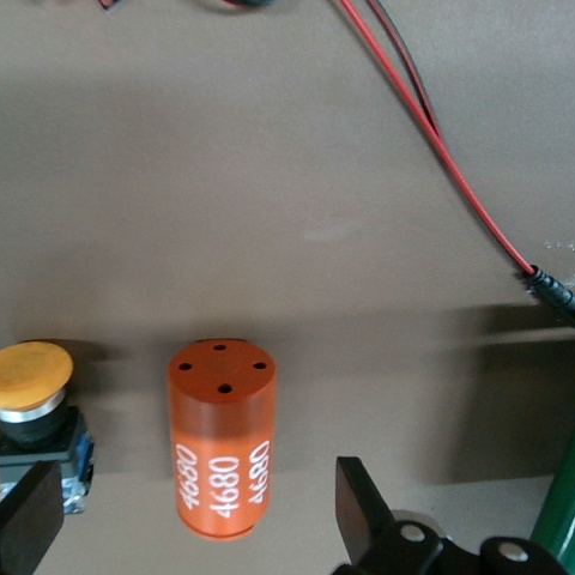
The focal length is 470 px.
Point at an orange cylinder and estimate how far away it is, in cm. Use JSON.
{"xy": [222, 441], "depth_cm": 17.5}
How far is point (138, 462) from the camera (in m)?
0.240
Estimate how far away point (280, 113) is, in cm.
17.1
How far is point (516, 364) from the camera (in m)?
0.231
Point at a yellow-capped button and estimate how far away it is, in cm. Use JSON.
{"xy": [25, 395], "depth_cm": 17.8}
